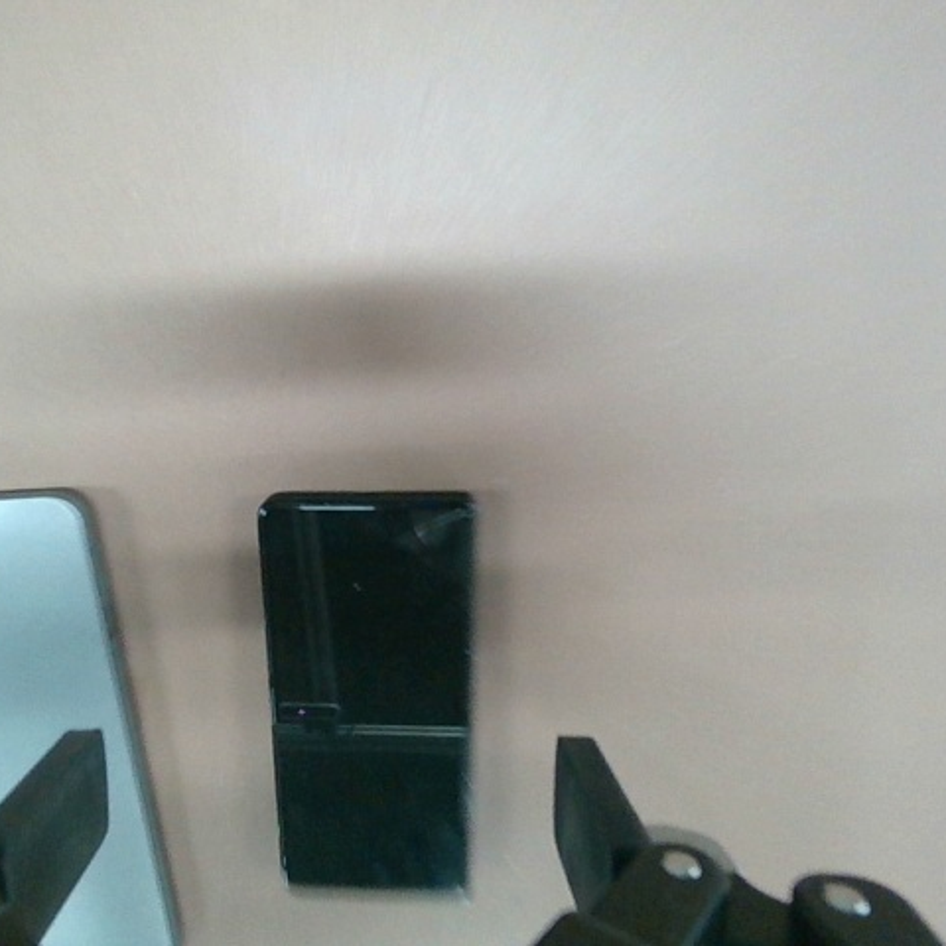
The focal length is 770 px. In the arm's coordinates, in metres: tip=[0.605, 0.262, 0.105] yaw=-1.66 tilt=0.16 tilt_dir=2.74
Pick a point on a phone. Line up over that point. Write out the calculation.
Phone: at (365, 570)
Where the gripper would land: (368, 577)
Offset right in the image ≈ -0.001 m
Offset up in the image ≈ 0.003 m
Image right, in the arm's axes = (cos(yaw), sin(yaw)) = (cos(-1.66), sin(-1.66)) = (-0.089, -0.996)
Image up, in the arm's axes = (-sin(yaw), cos(yaw)) = (0.996, -0.089)
Move = offset right · image right + offset up · image up = -0.001 · (-0.089, -0.996) + 0.003 · (0.996, -0.089) = (0.003, 0.001) m
New position = tip + move = (0.605, 0.262) + (0.003, 0.001) = (0.608, 0.263) m
Distance to move = √(0.003² + 0.001²) = 0.003 m
Lined up already (within 0.02 m)? 0.003 < 0.02, so yes
